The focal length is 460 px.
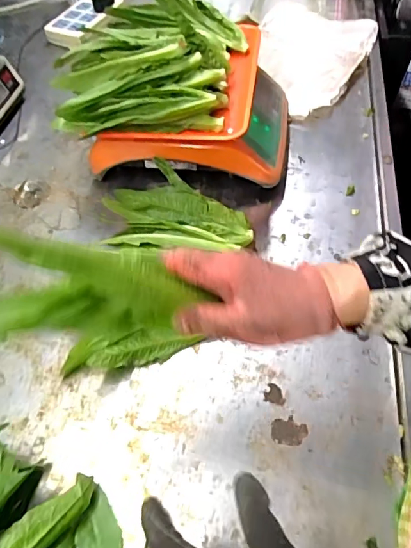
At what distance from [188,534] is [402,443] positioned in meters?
0.23

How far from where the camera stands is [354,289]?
1.091 feet

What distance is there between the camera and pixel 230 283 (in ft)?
1.08

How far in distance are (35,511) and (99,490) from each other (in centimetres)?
6.8

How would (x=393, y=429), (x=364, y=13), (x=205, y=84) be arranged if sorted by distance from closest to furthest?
1. (x=393, y=429)
2. (x=205, y=84)
3. (x=364, y=13)

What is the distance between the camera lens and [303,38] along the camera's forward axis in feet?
2.85

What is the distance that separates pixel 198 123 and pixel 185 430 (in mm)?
370

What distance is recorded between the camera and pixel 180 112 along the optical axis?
559mm

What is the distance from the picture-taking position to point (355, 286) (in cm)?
33.4

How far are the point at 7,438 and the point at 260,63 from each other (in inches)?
30.05

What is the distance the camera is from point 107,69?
0.59 meters

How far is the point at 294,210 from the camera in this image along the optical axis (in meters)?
0.65

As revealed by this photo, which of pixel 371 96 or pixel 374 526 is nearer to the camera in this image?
pixel 374 526

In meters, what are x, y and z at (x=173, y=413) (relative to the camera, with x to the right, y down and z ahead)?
(-0.034, 0.148, 0.501)

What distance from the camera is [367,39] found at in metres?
0.82

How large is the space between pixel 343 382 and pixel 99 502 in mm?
277

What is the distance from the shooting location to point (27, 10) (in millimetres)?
1045

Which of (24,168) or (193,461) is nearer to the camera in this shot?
(193,461)

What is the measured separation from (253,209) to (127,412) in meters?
0.34

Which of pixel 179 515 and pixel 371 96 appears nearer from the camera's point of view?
pixel 179 515

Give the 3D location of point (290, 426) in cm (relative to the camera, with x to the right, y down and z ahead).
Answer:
(8.9, 15.9, 48.5)

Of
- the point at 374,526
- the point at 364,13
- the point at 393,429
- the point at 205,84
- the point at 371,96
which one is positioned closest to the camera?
the point at 374,526

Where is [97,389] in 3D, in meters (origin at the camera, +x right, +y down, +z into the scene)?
(-0.121, 0.129, 0.527)
